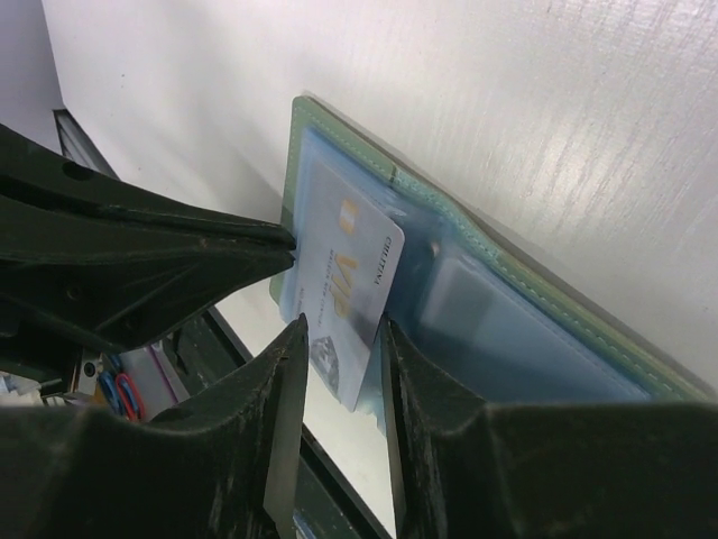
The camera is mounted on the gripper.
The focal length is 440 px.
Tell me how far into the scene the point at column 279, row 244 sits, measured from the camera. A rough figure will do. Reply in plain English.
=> The depth of the point at column 279, row 244 is 7 inches.
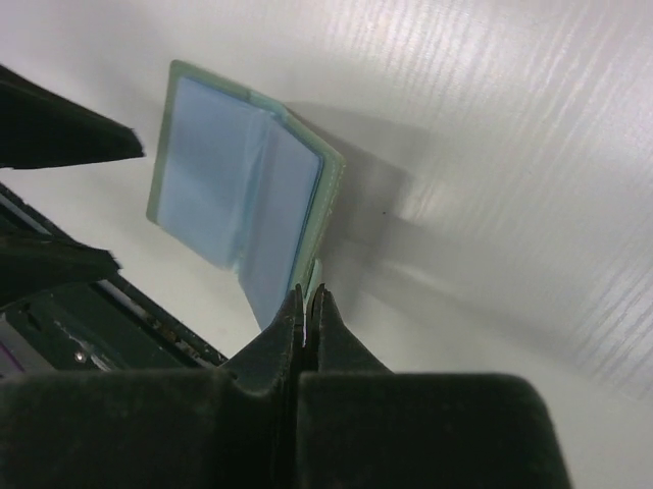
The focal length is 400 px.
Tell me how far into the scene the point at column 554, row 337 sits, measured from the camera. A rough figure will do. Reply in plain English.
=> The depth of the point at column 554, row 337 is 7 inches.
